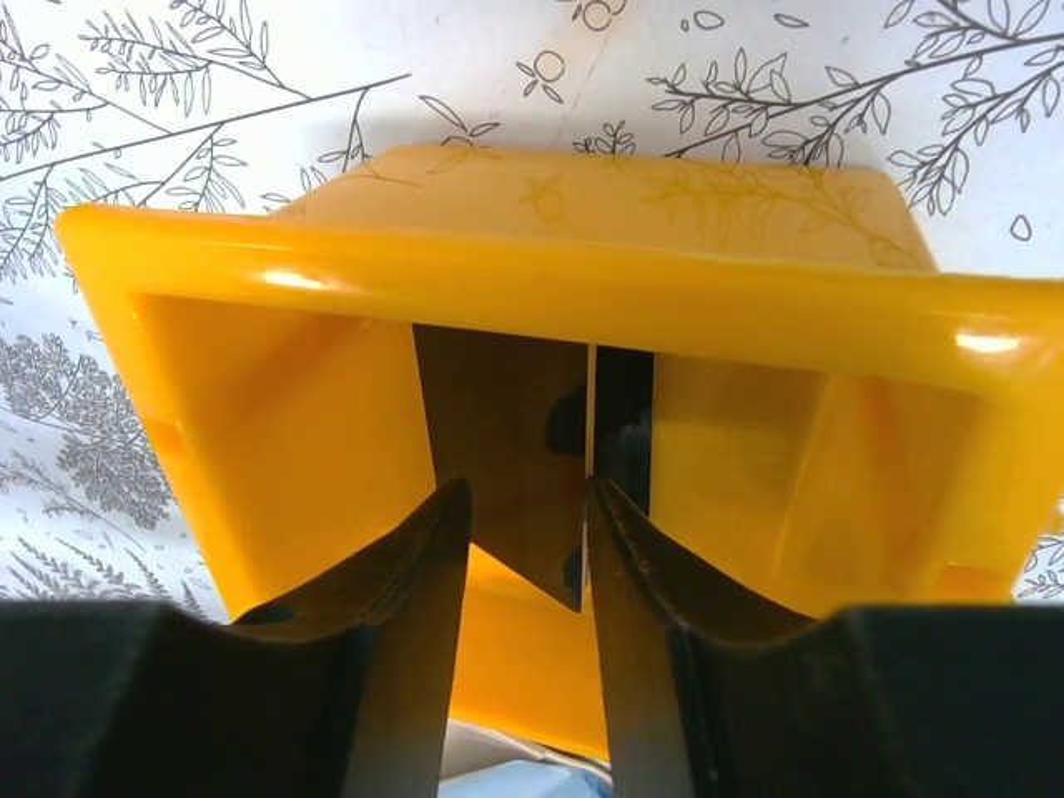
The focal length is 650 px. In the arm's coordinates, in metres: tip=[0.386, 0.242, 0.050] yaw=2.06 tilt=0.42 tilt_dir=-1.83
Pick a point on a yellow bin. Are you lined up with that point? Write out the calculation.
Yellow bin: at (782, 344)
Spot straight below the gripper: (536, 471)
Error right in the picture ≈ 0.043 m
Error up in the picture ≈ 0.066 m
Picture right, in the arm's axes = (cos(yaw), sin(yaw)) = (cos(2.06), sin(2.06)) = (-0.470, 0.883)
Picture up, in the arm's axes = (-sin(yaw), cos(yaw)) = (-0.883, -0.470)
Move = error right × picture right + error up × picture up = 0.043 × (-0.470, 0.883) + 0.066 × (-0.883, -0.470) = (-0.078, 0.007) m
Target = tip + move = (0.386, 0.242) + (-0.078, 0.007) = (0.308, 0.249) m
Distance to move = √((-0.078)² + 0.007²) = 0.078 m
Lined up (within 0.02 m)? 0.078 ≥ 0.02, so no
